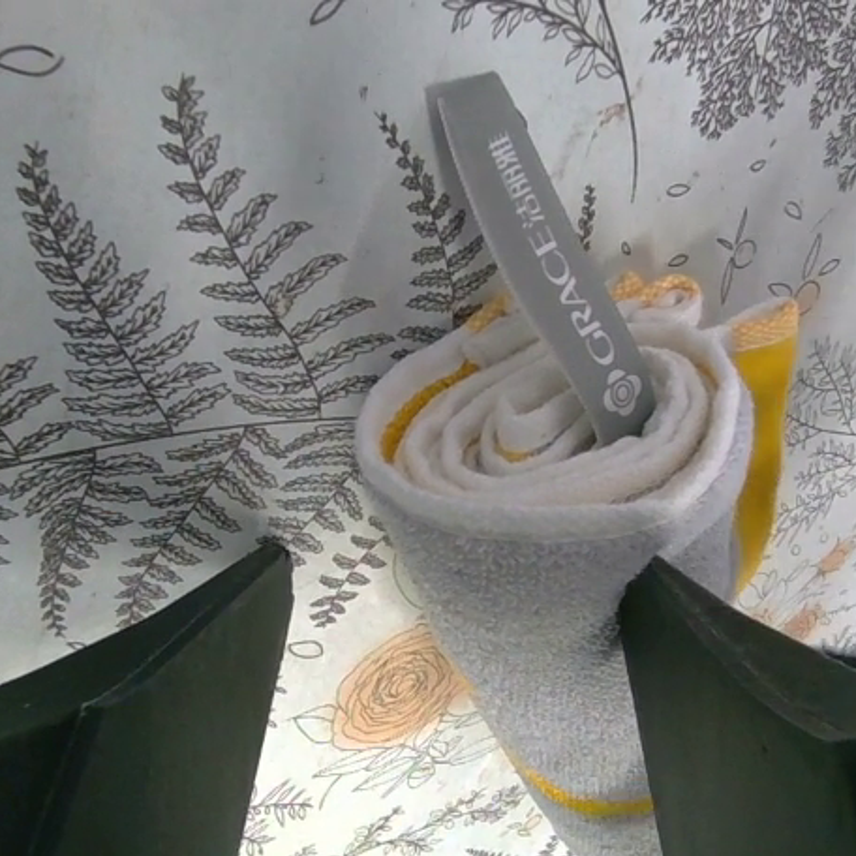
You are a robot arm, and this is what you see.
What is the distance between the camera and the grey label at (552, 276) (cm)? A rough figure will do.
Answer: 13
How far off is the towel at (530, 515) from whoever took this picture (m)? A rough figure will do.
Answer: 0.12
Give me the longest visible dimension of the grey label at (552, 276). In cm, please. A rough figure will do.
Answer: 6
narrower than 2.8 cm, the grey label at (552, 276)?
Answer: yes
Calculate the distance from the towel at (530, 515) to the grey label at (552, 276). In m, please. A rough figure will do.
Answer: 0.04
